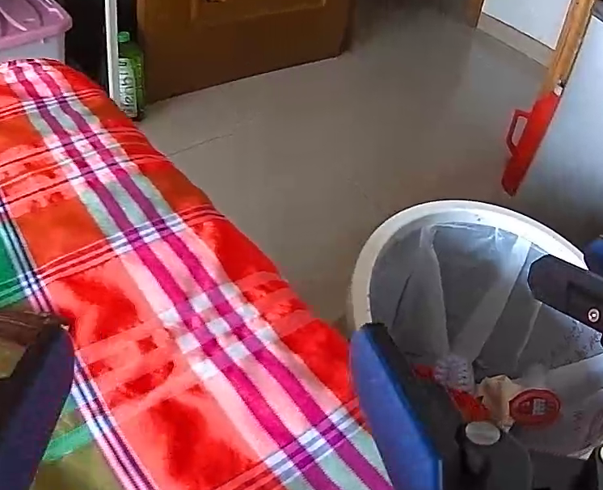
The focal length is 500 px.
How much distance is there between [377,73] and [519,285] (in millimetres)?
1393

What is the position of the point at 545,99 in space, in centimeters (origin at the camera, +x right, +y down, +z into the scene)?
(60.4, -33.0, 106.8)

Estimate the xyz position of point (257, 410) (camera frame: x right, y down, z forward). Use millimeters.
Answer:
(-16, 69, 200)

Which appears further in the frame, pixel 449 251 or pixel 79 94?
pixel 449 251

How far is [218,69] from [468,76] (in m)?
1.043

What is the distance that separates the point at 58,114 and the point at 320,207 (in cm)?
82.2

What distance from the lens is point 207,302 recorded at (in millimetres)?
233

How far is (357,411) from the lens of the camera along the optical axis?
0.209m

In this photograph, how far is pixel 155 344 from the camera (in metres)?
0.210

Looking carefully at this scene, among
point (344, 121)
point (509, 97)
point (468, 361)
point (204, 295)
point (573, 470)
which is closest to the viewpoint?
point (573, 470)

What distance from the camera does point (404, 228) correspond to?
0.376m

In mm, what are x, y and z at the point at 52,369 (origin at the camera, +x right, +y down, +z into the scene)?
(-51, 27, 92)

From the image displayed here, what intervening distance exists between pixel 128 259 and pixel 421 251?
9.89 inches

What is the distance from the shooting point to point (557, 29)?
6.754 ft

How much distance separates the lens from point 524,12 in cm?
213.5

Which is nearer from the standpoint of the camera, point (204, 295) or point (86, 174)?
point (204, 295)

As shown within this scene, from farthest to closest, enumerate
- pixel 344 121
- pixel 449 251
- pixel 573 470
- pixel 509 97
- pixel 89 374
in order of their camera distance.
pixel 509 97
pixel 344 121
pixel 449 251
pixel 89 374
pixel 573 470

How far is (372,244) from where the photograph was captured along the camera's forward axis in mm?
351

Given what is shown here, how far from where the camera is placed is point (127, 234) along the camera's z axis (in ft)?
0.829

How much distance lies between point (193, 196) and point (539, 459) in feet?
0.818

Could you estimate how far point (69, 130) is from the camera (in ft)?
1.002

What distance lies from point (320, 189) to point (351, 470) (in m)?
0.989
